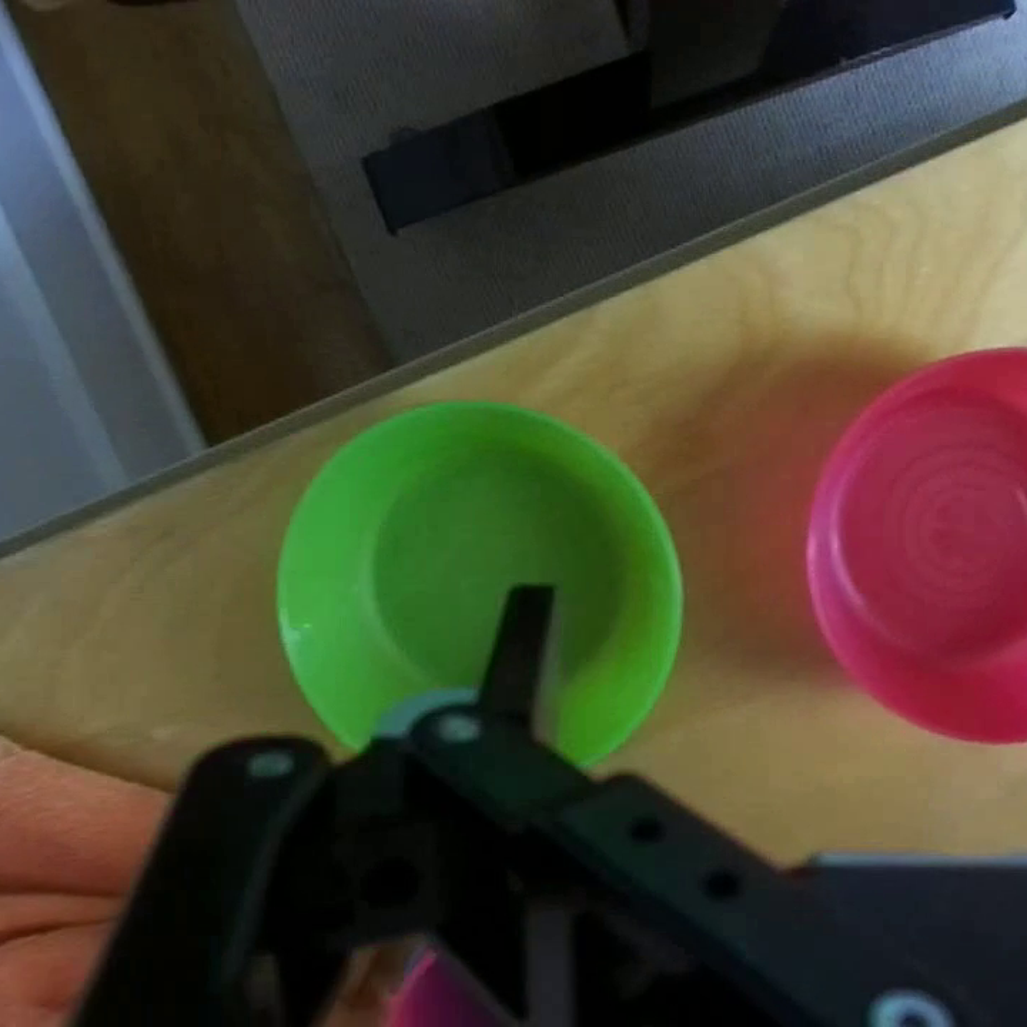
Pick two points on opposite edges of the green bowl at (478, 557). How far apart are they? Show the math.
True size ≈ 12.6 cm
Edges: (277, 566), (682, 595)
Apparent size = √((682 − 277)² + (595 − 566)²) = 406 px
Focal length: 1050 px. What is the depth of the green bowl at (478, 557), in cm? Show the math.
Depth = focal length × true size / apparent size = 1050 × 12.6 / 406 = 32.6 cm
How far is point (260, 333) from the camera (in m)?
1.110
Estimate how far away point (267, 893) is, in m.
0.089
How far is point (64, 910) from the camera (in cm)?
35.5
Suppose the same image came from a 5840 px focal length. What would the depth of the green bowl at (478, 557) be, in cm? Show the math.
Depth = focal length × true size / apparent size = 5840 × 12.6 / 406 = 181.2 cm
